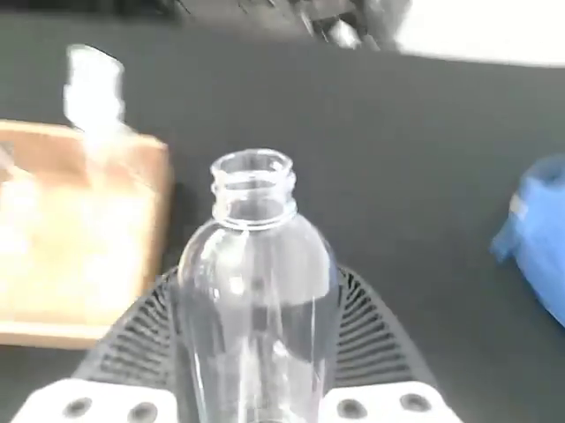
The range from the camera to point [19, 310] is 29.4 cm.
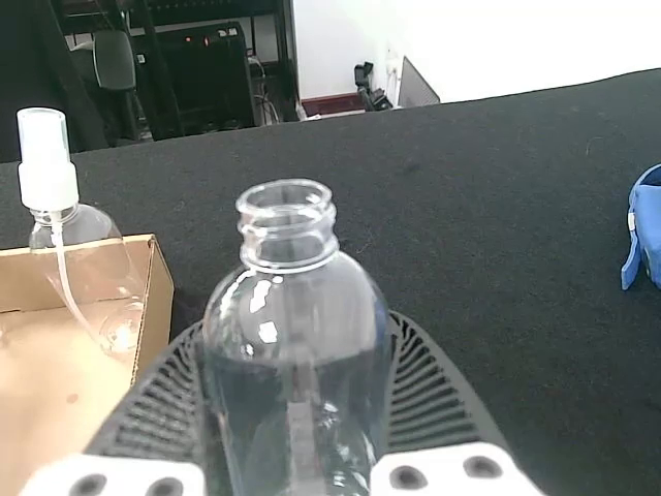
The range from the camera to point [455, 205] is 35.3 cm.
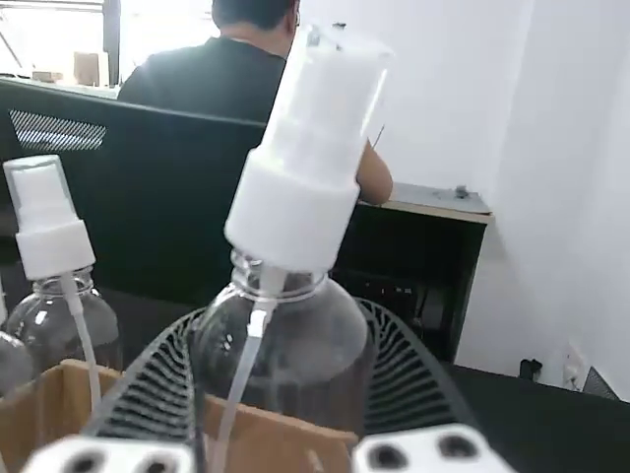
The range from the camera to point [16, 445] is 13.5 cm.
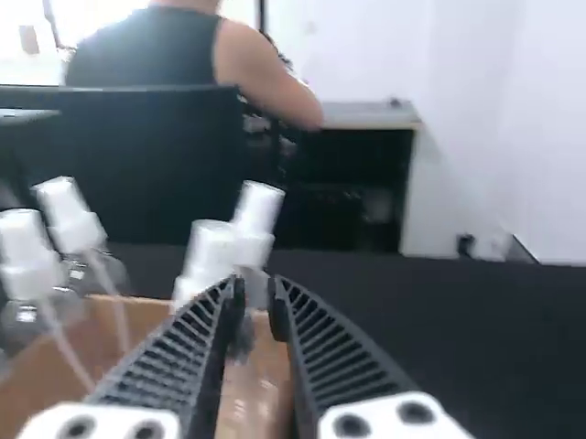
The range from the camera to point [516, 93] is 109.5 cm.
